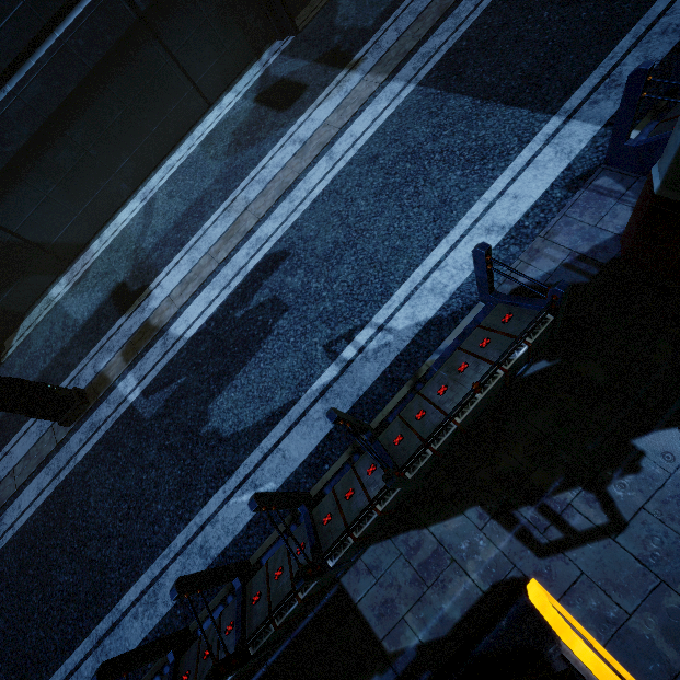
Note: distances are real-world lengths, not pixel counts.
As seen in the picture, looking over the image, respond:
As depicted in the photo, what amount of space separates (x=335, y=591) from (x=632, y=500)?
329 centimetres

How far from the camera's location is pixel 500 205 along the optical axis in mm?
5096

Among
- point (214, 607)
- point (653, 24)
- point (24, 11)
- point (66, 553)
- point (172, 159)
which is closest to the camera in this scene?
point (214, 607)

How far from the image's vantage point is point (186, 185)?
9.02 meters

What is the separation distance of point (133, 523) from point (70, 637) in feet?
5.90

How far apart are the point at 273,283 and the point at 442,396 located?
12.7 ft

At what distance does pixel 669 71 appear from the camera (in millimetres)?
4786

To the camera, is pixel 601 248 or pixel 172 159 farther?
pixel 172 159

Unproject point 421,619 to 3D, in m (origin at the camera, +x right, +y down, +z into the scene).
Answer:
(0.86, 2.95, 3.68)

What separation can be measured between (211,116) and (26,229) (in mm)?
5643

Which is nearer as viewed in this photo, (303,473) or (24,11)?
(303,473)

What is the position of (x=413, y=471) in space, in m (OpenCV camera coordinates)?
(0.75, 1.34, 3.56)

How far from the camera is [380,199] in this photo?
6105 mm

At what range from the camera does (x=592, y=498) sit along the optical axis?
3.46 m

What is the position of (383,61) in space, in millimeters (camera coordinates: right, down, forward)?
(938, -5920, 7489)

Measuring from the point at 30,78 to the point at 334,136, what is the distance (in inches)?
259

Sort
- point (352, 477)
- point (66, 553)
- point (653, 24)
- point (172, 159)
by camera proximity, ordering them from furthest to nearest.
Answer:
point (172, 159)
point (66, 553)
point (653, 24)
point (352, 477)

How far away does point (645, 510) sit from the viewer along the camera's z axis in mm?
3276

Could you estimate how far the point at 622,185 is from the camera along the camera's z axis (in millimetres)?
4480

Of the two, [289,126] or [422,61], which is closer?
[422,61]

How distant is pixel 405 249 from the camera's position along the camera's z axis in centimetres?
551

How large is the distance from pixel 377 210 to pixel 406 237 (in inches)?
33.8

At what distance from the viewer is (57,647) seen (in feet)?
17.9
